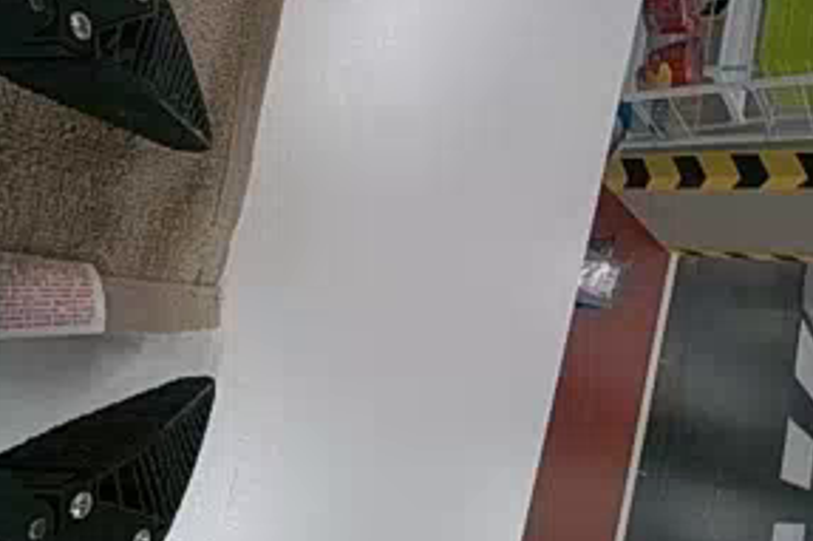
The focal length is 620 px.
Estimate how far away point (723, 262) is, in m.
3.669
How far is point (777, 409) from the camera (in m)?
5.184
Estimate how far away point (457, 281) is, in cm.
32.0
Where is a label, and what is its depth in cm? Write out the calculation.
Pixel: (41, 298)
Opposite edges: (42, 259), (42, 335)
Size in pixels = 335 - 259 = 76 px
Real size ≈ 2.0 cm
Distance = focal length × real size / size in pixels = 620 × 2.0 / 76 = 16.3 cm
